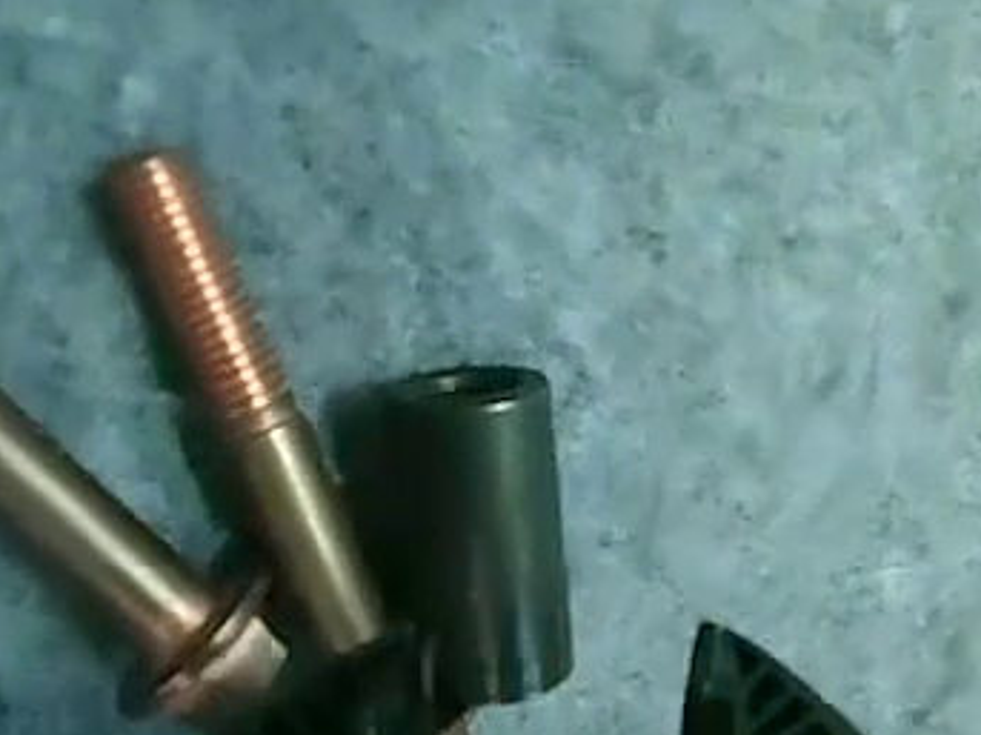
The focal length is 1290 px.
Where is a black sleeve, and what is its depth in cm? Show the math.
Location: (470, 513)
Endpoints: (429, 372), (507, 701)
Apparent size = sqrt((507 - 429)**2 + (701 - 372)**2) = 338 px
Real size ~ 3.6 cm
Distance = focal length * real size / apparent size = 1290 * 3.6 / 338 = 13.7 cm
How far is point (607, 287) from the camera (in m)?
0.148
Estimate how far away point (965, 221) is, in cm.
16.1
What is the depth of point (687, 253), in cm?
15.0
